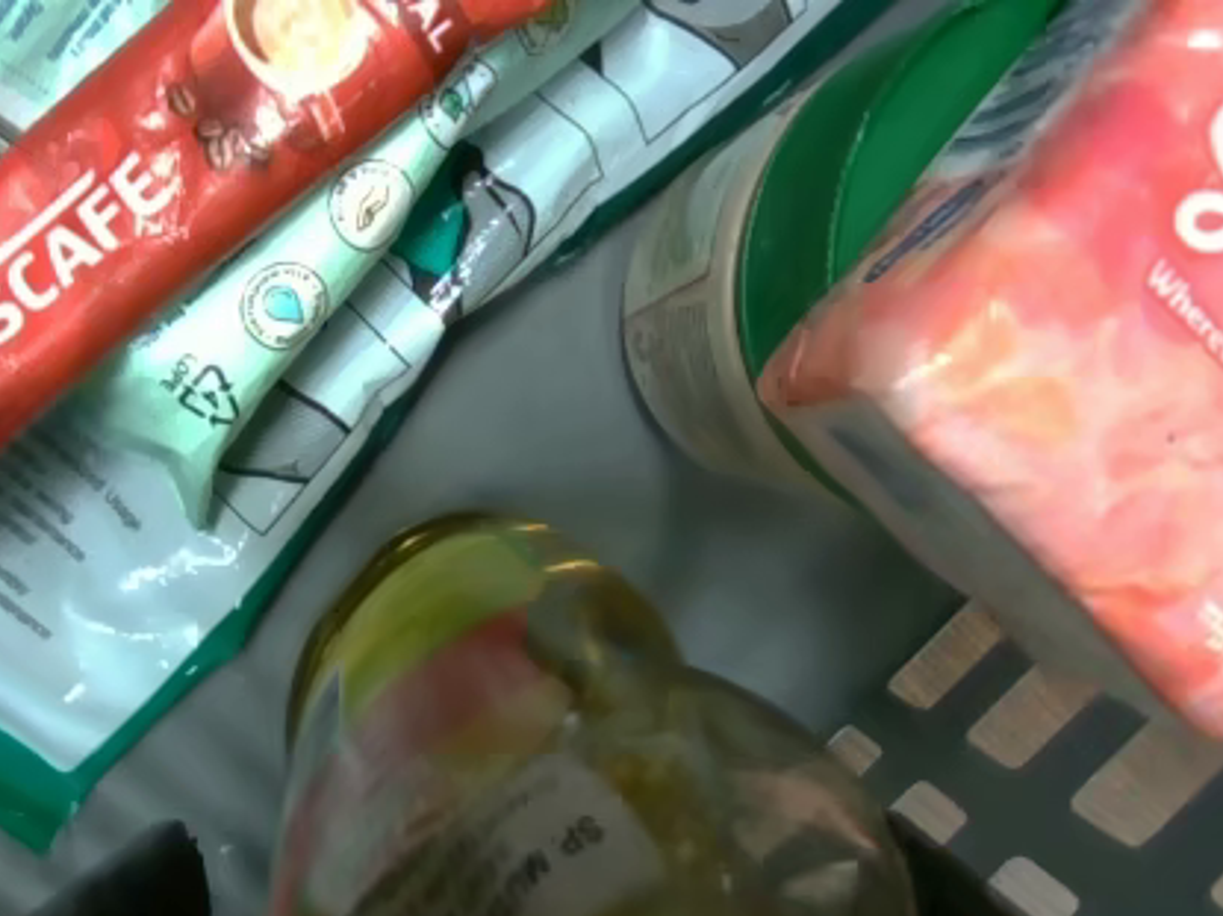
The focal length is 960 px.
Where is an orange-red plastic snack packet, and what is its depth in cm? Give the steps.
Position in the image: (254, 86)
Edge pixels: (20, 141), (152, 311)
Size in pixels = sqrt((152 - 20)^2 + (311 - 141)^2) = 215 px
True size ≈ 2.6 cm
Distance = focal length * true size / size in pixels = 960 * 2.6 / 215 = 11.6 cm
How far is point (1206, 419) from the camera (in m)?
0.080
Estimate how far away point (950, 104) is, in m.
0.100
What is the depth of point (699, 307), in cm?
13.8
